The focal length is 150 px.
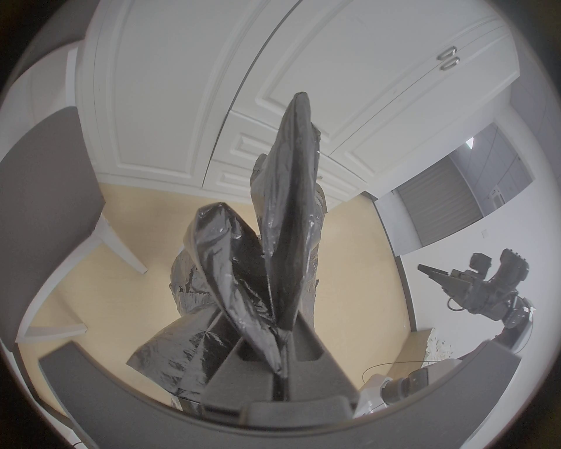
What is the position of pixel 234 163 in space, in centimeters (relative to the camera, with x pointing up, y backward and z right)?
(21.9, -50.7, -16.1)

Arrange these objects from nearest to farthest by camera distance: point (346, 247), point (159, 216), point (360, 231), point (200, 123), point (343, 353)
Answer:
1. point (200, 123)
2. point (159, 216)
3. point (343, 353)
4. point (346, 247)
5. point (360, 231)

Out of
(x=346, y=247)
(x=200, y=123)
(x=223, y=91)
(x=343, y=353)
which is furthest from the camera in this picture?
(x=346, y=247)

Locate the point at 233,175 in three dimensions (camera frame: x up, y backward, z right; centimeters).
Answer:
(19.5, -57.1, -18.4)

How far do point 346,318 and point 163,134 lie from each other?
1.31m

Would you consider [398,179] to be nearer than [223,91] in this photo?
No

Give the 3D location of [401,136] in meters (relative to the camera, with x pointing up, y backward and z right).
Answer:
(0.367, -0.466, 0.508)

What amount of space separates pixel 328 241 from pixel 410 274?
1.60 metres

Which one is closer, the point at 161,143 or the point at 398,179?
the point at 161,143

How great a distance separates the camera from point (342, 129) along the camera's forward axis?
44.0 cm

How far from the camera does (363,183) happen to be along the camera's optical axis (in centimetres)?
74.6

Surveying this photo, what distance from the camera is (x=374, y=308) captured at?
1096 millimetres

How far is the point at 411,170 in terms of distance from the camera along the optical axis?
153.4 centimetres

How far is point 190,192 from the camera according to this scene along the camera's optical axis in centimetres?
62.0

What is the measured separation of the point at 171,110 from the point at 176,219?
0.42 meters

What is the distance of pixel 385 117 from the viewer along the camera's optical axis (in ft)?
1.28

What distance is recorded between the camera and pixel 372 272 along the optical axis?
51.12 inches

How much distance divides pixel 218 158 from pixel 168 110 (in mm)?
223

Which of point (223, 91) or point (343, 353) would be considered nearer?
point (223, 91)

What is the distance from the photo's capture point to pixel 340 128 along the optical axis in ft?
1.43

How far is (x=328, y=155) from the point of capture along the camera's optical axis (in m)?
0.55

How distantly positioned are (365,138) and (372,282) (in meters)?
1.26

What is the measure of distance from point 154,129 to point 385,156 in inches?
35.17
